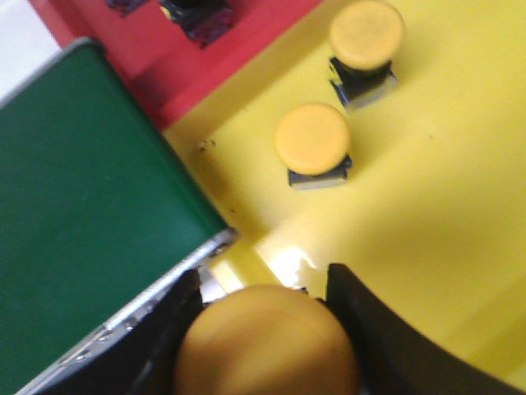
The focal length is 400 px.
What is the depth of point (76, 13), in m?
0.329
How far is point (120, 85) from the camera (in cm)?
24.3
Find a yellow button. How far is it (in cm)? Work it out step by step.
Pixel: (366, 34)
Opposite edges: (329, 35), (403, 35)
Span in the image = 403 - 329 = 74 px
Actual span: about 3.7 cm
Depth = focal length * actual span / span in the image = 400 * 3.7 / 74 = 20.0 cm
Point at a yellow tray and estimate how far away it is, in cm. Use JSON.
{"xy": [426, 218], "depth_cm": 25.6}
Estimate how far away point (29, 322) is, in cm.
22.0
